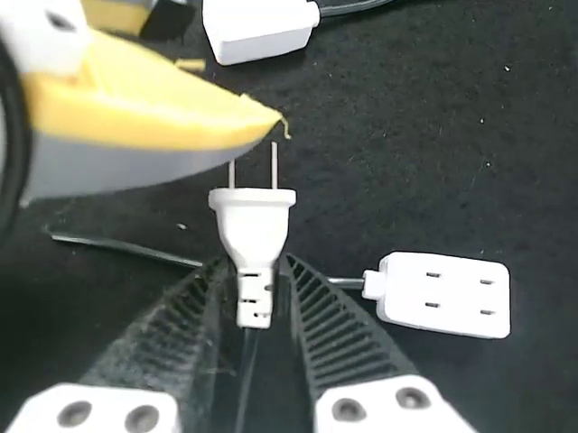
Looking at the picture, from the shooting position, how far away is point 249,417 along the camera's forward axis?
16.2cm

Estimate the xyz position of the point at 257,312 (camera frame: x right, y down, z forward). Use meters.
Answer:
(-0.007, 0.028, 0.112)

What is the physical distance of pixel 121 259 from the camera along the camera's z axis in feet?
0.570

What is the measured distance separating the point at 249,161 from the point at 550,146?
158mm

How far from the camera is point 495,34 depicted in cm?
23.4

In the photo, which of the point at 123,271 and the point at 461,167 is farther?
the point at 461,167

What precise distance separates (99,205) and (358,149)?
12.2 centimetres

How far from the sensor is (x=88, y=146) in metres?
0.070

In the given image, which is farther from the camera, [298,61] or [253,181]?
[298,61]

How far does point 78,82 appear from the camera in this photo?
65 mm

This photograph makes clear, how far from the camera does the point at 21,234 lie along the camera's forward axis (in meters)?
0.172

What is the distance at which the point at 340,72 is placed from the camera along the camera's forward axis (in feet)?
0.699

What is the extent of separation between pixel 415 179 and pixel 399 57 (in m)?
0.070

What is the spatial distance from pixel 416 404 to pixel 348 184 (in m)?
0.128

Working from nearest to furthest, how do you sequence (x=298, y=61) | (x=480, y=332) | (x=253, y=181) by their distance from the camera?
(x=480, y=332) < (x=253, y=181) < (x=298, y=61)

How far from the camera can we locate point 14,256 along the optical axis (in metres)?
0.169

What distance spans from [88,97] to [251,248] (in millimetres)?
60

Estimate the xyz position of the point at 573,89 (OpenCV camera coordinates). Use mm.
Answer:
(163, -68, 230)

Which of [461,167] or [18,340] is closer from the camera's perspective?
[18,340]

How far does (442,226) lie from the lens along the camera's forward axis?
19.5 cm

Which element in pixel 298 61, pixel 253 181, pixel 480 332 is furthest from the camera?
pixel 298 61

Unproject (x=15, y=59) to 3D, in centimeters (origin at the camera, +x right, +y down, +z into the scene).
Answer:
(-3.8, -2.1, 5.8)

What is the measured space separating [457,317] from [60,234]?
0.541 ft
